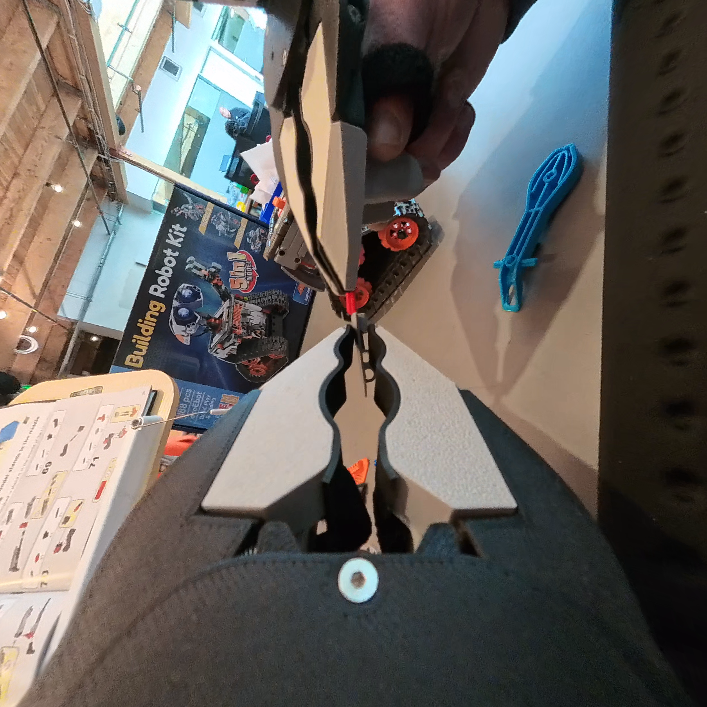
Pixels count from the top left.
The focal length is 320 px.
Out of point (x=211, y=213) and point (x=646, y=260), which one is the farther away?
point (x=211, y=213)
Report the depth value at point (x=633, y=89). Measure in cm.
14.5 cm
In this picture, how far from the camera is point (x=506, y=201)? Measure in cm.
21.9 cm
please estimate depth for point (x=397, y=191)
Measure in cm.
15.4 cm
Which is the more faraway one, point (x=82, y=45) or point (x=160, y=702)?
point (x=82, y=45)
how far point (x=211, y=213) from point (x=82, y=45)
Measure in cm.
599.5 cm
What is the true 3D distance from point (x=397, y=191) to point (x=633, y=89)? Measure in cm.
11.6 cm
